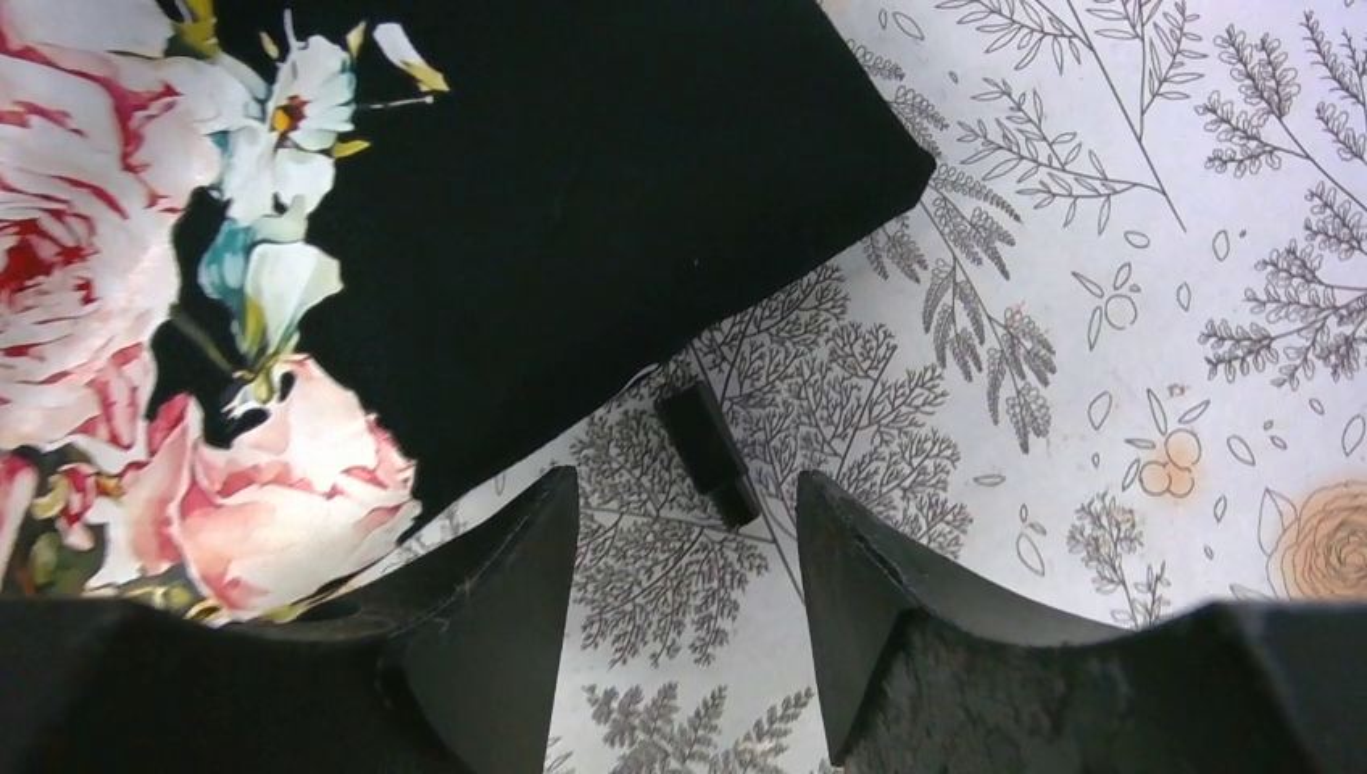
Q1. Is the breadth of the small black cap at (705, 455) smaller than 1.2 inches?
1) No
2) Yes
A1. 2)

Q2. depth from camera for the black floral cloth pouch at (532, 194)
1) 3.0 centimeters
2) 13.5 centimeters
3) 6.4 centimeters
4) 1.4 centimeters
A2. 2)

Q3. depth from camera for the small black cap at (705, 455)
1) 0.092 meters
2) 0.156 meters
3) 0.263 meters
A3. 2)

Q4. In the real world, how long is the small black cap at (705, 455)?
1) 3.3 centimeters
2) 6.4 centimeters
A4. 1)

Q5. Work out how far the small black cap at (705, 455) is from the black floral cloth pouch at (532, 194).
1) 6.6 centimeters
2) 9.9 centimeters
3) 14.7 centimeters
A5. 1)

